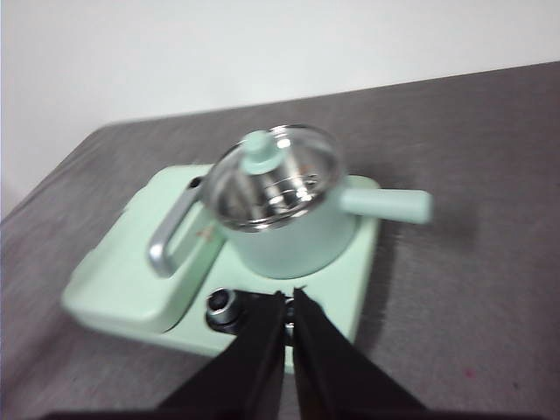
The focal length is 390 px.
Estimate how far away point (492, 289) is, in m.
0.405
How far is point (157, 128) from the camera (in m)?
0.942
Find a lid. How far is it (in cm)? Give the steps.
Pixel: (276, 174)
Edge pixels: (223, 223), (323, 131)
Span in pixels = √((323 - 223)² + (223 - 131)²) = 136 px
Actual span ≈ 15.1 cm
Depth = focal length × actual span / span in pixels = 390 × 15.1 / 136 = 43.3 cm
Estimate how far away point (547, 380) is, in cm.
33.3
